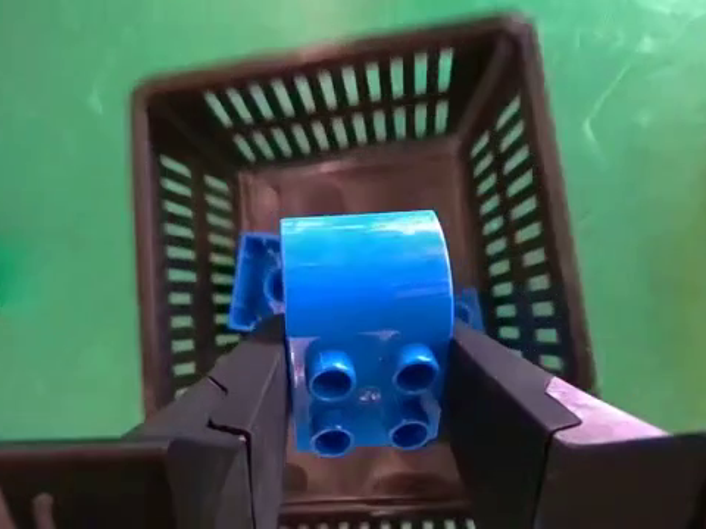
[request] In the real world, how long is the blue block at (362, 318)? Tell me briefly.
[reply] Probably 1.8 inches.
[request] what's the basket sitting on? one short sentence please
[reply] the basket is sitting on a green surface.
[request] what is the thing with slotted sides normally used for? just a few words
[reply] holding or storing small items
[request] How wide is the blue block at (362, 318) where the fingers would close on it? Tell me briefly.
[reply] Looks like 1.2 inches.
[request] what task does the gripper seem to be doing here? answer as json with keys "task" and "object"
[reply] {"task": "picking up or placing a block at a basket", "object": "blue toy block"}
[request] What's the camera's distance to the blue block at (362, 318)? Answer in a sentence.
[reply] It's roughly 3.4 inches from the lens.
